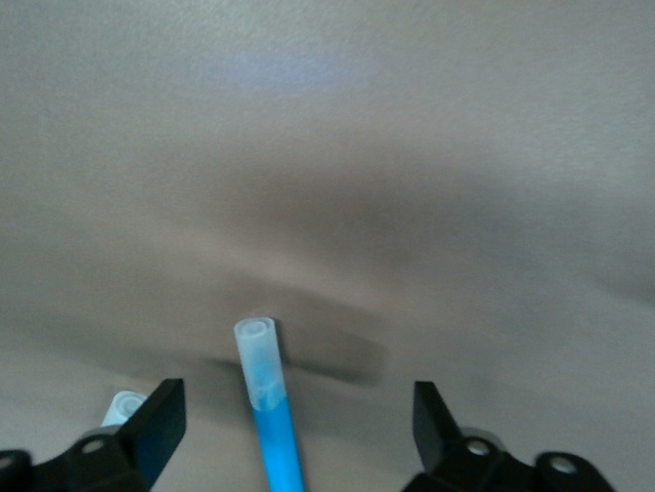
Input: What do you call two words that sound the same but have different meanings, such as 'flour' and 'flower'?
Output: They are called homophones.
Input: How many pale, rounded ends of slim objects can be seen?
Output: There are two pale, rounded ends in view.
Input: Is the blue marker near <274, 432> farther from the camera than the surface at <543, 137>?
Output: yes
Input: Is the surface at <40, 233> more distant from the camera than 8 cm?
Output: yes
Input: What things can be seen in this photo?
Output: Blue pen-like tube, another pale tube end, black gripper fingers, grey surface
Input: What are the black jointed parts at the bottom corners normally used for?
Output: They are normally used for gripping and holding objects.
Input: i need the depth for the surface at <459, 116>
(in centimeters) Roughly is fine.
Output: Somewhere near 13 cm.
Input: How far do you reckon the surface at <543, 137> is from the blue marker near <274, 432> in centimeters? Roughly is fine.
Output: It's about 15 cm.
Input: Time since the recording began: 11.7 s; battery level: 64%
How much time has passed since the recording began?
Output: 11.7 seconds have passed since the recording began.
